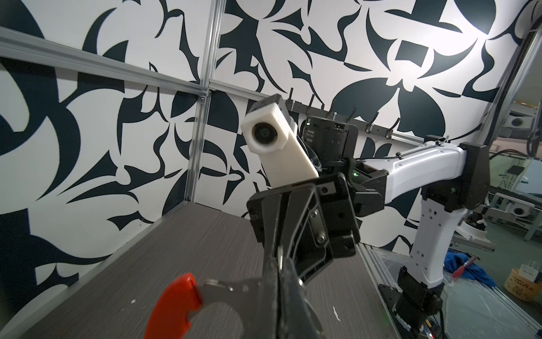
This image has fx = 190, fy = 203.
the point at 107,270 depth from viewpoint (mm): 430
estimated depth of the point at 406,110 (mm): 670
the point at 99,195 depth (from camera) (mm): 422
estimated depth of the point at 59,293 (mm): 378
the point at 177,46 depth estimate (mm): 538
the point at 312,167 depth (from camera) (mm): 180
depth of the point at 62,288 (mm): 384
